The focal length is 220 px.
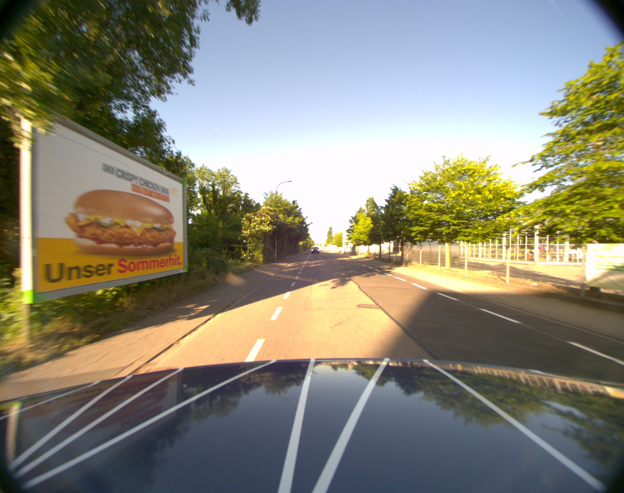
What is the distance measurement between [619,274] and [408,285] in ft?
18.4

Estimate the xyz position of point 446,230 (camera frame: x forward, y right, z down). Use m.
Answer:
(13.21, 8.05, -1.11)

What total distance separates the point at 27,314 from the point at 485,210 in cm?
1546

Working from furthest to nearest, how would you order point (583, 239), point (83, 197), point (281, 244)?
point (281, 244) → point (583, 239) → point (83, 197)

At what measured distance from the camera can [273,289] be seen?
8.86m

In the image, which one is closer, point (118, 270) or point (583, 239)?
point (118, 270)

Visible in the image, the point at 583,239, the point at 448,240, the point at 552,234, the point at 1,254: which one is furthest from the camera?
the point at 448,240

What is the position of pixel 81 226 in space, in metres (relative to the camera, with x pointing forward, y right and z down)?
(3.78, -3.99, -0.38)

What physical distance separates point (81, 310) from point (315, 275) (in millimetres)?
9707

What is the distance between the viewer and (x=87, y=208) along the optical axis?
3876 millimetres

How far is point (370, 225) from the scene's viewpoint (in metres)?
34.7

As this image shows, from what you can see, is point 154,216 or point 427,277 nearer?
point 154,216

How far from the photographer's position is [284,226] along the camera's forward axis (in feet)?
71.1

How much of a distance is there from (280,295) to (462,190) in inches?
458

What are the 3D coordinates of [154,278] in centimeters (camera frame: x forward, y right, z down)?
(554, -400, 75)

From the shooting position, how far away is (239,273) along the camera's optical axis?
12.3 metres

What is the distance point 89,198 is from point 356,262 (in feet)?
67.0

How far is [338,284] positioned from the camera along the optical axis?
9392 mm

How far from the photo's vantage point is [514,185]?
35.3ft

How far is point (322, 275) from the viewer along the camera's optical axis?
12.6 meters

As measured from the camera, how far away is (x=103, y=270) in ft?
13.7

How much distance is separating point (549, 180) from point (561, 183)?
1.08m

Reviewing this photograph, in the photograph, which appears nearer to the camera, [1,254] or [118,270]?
[118,270]
